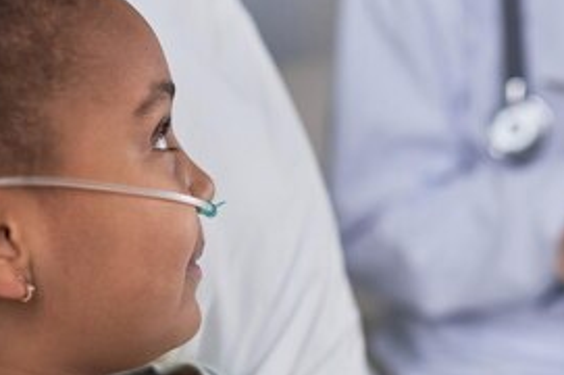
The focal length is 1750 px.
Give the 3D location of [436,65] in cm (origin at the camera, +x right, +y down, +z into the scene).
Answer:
(14, -11, 164)

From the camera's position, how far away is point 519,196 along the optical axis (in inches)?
62.4

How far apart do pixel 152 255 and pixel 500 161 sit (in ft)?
2.74

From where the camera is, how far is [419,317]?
1663mm

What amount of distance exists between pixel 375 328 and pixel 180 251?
1.04m

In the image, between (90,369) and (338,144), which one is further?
(338,144)

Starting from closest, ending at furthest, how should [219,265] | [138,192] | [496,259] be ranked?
[138,192], [219,265], [496,259]

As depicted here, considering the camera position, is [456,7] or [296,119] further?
[456,7]

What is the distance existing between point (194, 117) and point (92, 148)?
0.89 ft

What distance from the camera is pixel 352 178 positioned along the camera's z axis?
1622 millimetres

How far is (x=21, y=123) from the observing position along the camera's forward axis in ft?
2.53

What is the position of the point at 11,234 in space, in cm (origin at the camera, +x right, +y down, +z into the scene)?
(-12, 2, 79)

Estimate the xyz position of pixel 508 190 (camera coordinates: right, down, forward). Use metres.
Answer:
(0.21, 0.00, 1.59)

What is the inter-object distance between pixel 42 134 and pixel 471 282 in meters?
0.86

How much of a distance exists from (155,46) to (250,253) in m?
0.28

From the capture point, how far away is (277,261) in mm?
1112

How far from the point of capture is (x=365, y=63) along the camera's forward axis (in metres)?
1.63

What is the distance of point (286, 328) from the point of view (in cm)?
112

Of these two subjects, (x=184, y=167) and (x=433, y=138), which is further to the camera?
(x=433, y=138)

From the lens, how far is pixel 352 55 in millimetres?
1638

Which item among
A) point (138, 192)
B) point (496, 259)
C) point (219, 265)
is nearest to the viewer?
point (138, 192)

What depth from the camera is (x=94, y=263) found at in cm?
81

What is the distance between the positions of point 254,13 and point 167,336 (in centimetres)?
121
